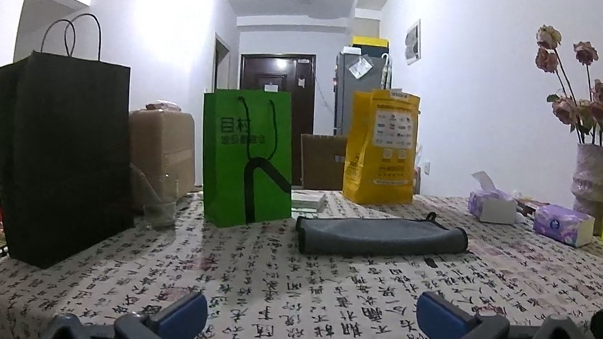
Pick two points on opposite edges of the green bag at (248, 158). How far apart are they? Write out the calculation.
Real span ≈ 18.4 cm
Edges: (203, 158), (291, 158)
Span in the image = 291 - 203 = 88 px
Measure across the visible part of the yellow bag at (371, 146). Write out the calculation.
Real span ≈ 19.5 cm
Edges: (347, 145), (415, 149)
Span in the image = √((415 - 347)² + (149 - 145)²) = 68 px
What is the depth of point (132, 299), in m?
0.338
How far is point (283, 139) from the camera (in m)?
0.672
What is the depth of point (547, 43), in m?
0.614
